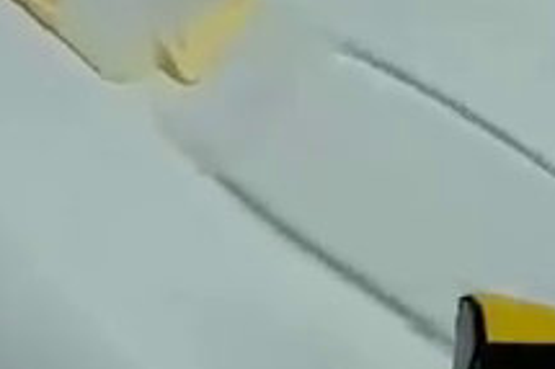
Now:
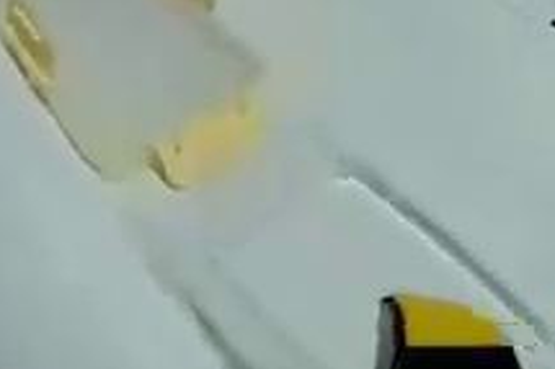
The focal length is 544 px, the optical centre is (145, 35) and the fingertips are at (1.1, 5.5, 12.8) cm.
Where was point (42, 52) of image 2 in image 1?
out of view
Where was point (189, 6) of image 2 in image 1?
out of view
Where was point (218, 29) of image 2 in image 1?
out of view
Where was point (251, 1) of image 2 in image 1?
out of view
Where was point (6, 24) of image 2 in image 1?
out of view
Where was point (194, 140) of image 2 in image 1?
[197, 39]
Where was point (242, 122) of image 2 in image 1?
[239, 20]
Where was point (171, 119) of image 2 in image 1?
[173, 24]
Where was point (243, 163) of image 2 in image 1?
[246, 53]
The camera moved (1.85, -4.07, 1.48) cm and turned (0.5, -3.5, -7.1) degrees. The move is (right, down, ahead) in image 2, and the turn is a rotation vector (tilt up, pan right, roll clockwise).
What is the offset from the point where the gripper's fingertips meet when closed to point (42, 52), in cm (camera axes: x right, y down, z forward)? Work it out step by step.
Same point in image 1: out of view, so can't triangulate
Depth by eye ≈ 26.5 cm
Right of the camera = (x - centre x) · depth / focal length = (42 - 145) · 26.5 / 544 = -5.0 cm
Down from the camera = (y - centre y) · depth / focal length = (52 - 35) · 26.5 / 544 = 0.8 cm
Offset = (right, down, depth) - fingertips = (-5.0, 0.8, 26.5) - (1.1, 5.5, 12.8) = (-6.1, -4.7, 13.7) cm
Between the fingers? no
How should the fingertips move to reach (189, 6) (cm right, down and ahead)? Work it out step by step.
Same point in image 1: out of view, so can't triangulate
Depth by eye ≈ 31.1 cm
Right of the camera = (x - centre x) · depth / focal length = (189 - 145) · 31.1 / 544 = 2.5 cm
Down from the camera = (y - centre y) · depth / focal length = (6 - 35) · 31.1 / 544 = -1.7 cm
Offset = (right, down, depth) - fingertips = (2.5, -1.7, 31.1) - (1.1, 5.5, 12.8) = (1.4, -7.2, 18.3) cm
Between the fingers? no
